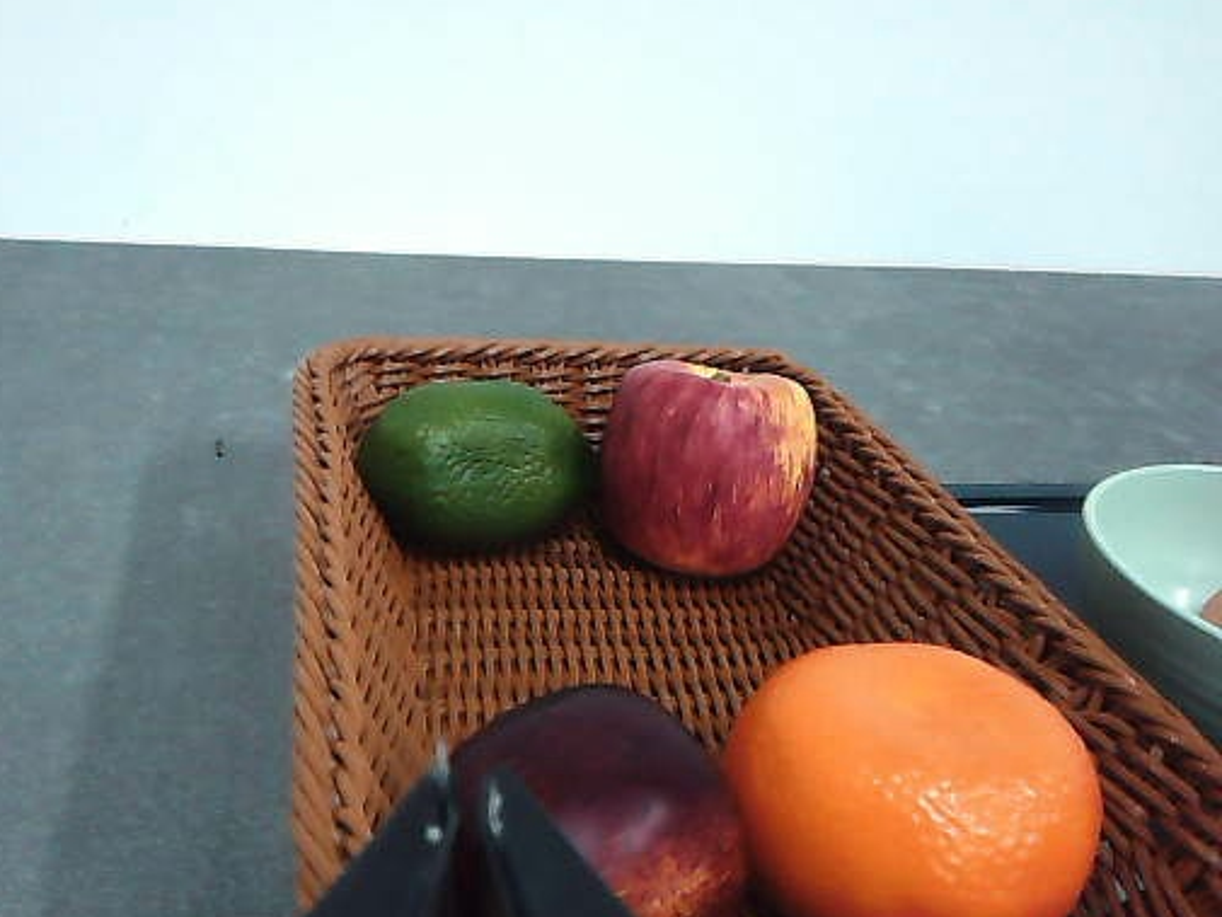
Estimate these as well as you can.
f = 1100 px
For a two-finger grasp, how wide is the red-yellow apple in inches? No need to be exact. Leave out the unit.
3
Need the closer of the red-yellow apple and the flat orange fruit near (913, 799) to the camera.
flat orange fruit
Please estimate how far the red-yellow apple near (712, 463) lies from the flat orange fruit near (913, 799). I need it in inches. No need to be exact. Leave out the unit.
6
